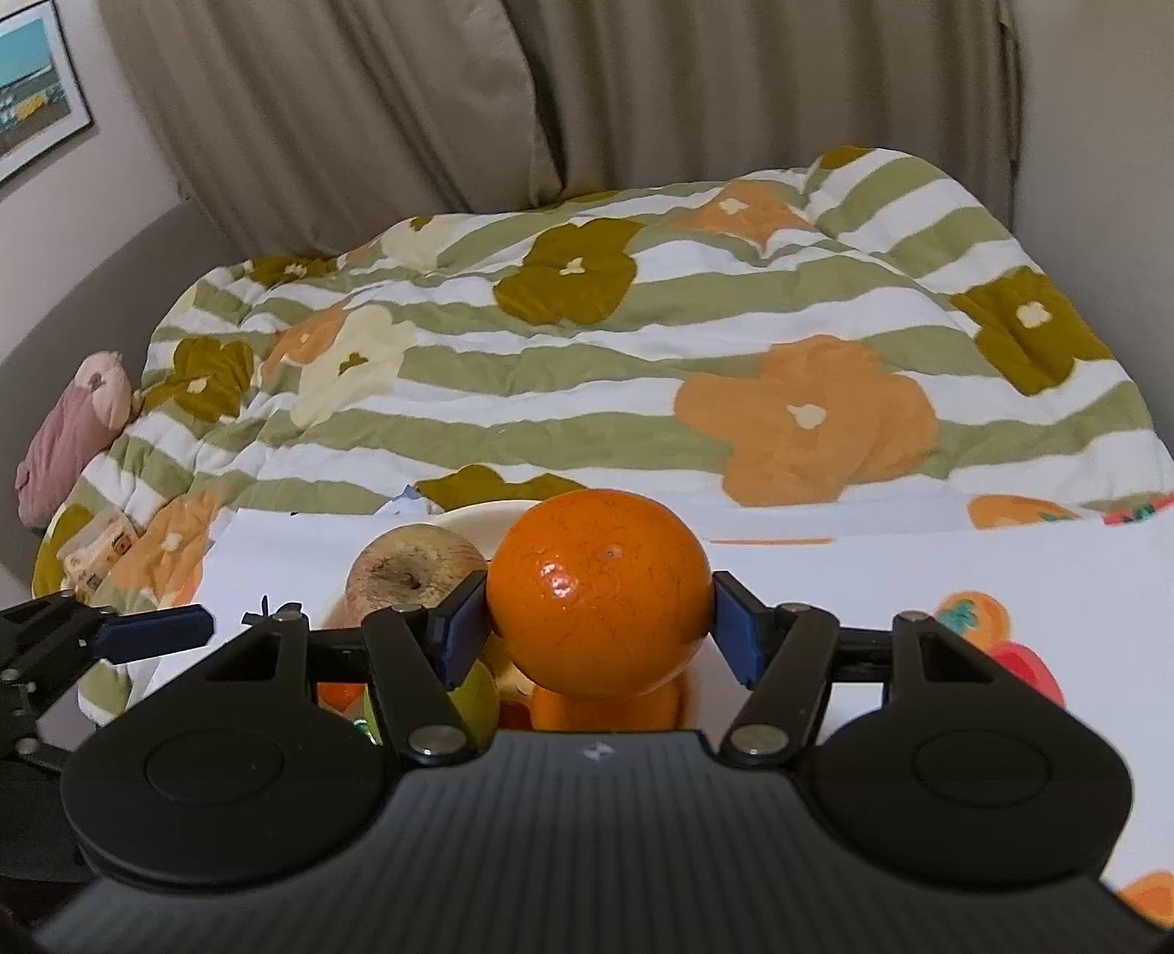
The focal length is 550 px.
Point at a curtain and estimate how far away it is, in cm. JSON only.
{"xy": [660, 96], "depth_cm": 95.3}
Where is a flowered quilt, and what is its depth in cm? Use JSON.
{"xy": [587, 352], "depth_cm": 70.6}
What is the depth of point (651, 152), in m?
1.05
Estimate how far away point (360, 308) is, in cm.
93.0
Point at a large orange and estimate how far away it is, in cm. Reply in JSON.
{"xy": [599, 587], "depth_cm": 11.4}
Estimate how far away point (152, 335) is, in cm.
95.9
